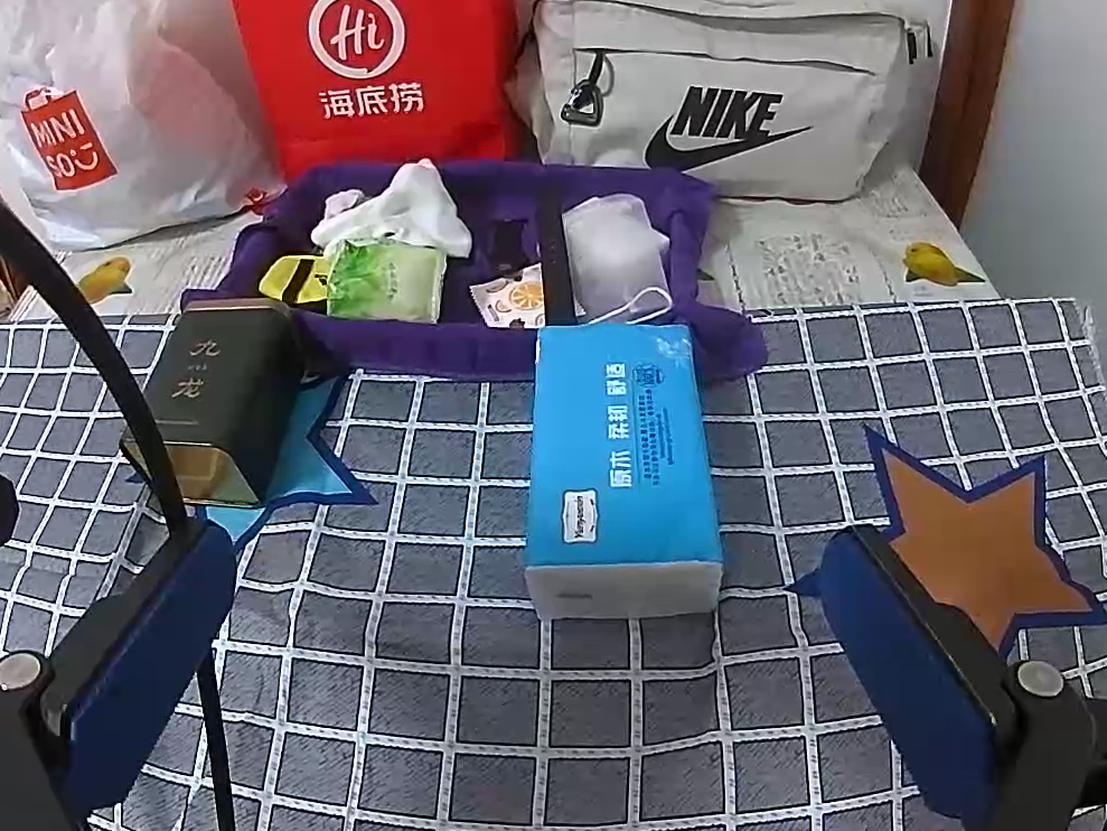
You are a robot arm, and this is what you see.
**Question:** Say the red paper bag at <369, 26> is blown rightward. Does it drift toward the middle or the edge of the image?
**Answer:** The middle.

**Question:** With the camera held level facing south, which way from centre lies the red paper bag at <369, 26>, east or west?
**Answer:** East.

